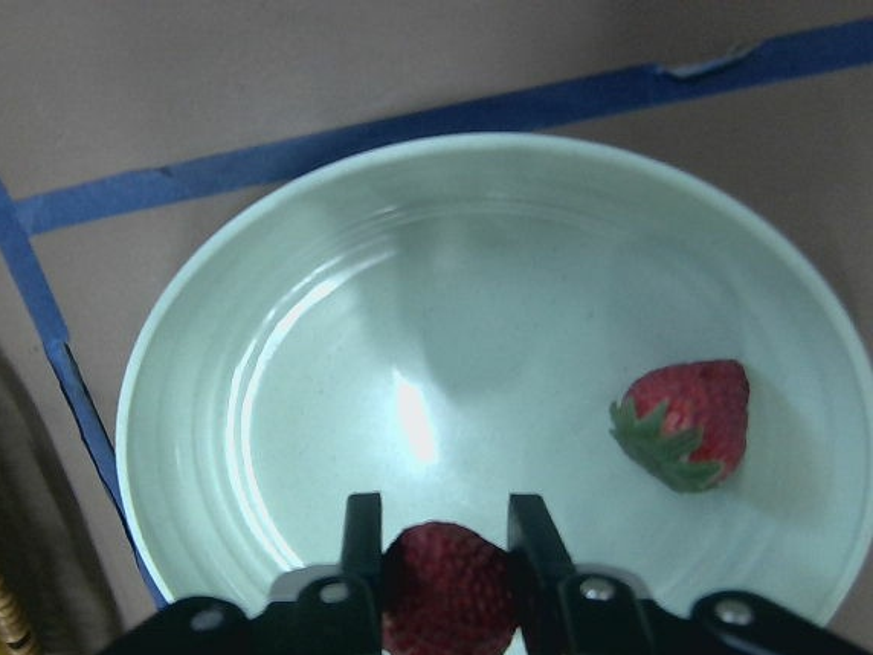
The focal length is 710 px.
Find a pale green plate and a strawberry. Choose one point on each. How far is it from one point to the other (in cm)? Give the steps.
Pale green plate: pixel (420, 327), depth ≈ 18.8 cm
Strawberry: pixel (681, 416), depth ≈ 16.8 cm
Offset in the image plane ≈ 6.4 cm
Depth offset = 18.8 - 16.8 = 2.0 cm
Straight-line distance = sqrt(offset in the image plane^2 + depth offset^2) = sqrt(6.4^2 + 2.0^2) = 6.7 cm
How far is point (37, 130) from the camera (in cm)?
18.2
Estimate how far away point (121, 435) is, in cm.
18.9
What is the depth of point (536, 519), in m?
0.14
